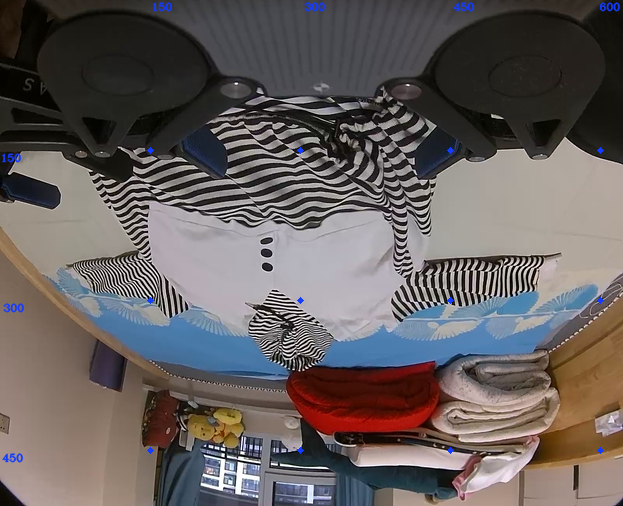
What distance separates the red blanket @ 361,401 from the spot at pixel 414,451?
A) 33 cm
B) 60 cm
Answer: A)
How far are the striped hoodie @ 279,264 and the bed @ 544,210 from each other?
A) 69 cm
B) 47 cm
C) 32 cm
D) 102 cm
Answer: B)
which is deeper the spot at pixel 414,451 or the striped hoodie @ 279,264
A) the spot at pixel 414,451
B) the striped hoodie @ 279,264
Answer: A)
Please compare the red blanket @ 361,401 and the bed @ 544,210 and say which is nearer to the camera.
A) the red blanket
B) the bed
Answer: B)
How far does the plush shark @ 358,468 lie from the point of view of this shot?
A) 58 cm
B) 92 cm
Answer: B)
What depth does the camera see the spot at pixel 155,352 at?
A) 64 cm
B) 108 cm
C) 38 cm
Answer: B)
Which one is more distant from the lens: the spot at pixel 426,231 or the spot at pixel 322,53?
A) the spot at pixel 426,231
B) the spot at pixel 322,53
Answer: A)
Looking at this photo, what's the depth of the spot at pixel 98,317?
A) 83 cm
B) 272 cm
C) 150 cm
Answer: A)
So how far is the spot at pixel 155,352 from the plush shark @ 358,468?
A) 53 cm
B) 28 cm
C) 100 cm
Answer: C)
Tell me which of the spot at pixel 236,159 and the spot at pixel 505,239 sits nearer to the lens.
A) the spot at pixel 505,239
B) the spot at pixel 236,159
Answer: B)
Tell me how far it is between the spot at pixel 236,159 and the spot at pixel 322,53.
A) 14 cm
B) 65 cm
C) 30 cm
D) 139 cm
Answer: C)
